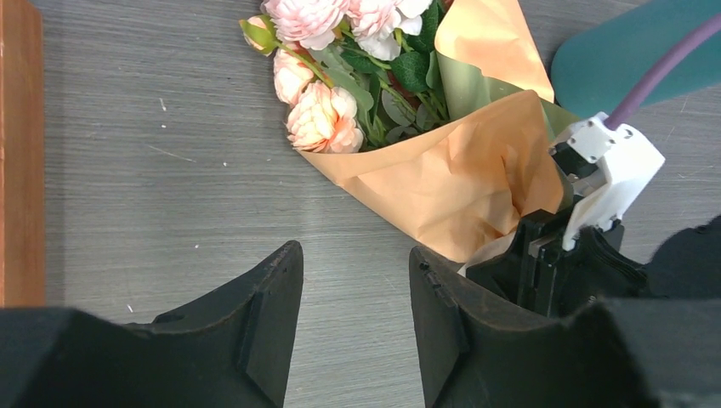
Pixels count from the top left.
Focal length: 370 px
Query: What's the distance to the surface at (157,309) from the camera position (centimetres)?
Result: The surface at (157,309) sits about 29.8 cm away.
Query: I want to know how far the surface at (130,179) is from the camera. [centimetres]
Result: Depth: 29.1 cm.
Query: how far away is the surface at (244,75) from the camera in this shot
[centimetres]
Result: Approximately 31.5 cm.
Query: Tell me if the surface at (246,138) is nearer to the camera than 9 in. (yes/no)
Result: no
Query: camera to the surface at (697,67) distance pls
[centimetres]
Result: 29.5 cm.
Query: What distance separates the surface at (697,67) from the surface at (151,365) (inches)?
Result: It comes to 16.2 in.
